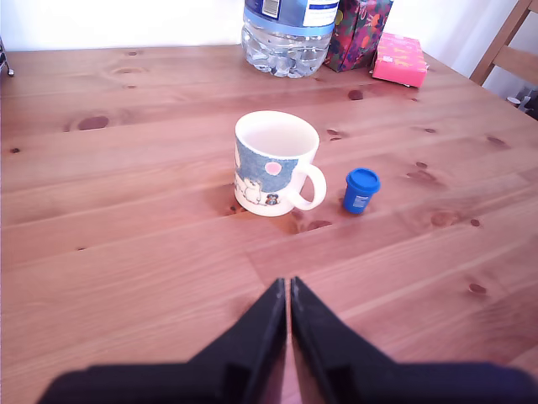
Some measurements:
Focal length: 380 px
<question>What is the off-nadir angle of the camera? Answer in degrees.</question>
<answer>48</answer>
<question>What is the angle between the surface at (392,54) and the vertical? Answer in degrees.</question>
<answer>89</answer>
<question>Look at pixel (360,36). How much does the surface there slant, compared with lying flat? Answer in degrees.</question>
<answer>87</answer>
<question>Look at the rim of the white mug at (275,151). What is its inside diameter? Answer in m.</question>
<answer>0.079</answer>
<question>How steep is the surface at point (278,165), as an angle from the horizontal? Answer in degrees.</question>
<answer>83</answer>
